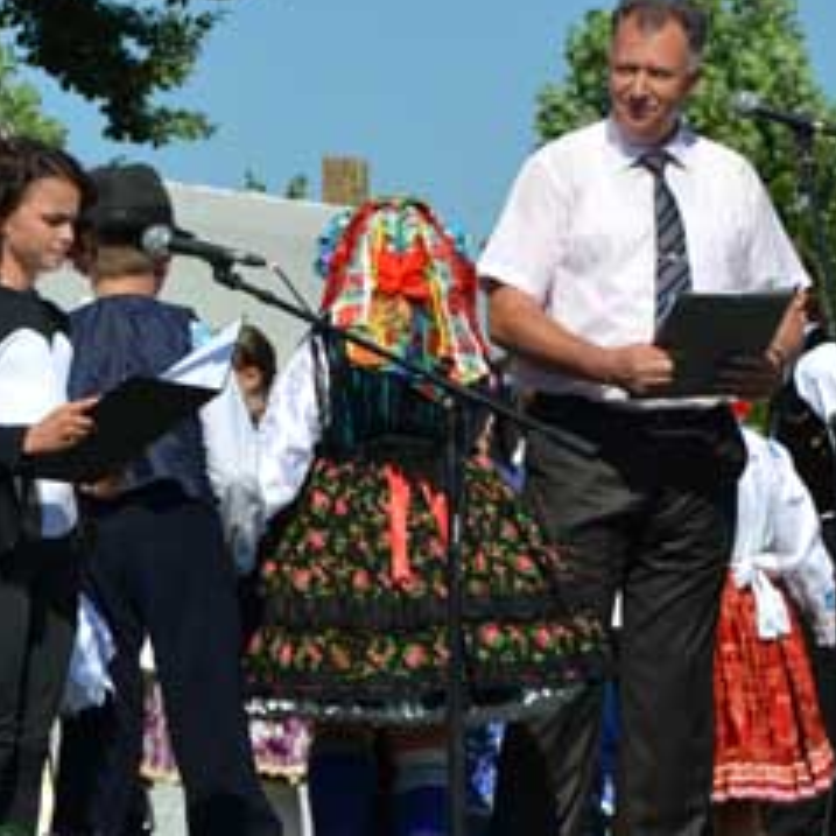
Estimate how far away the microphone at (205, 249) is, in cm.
920.0
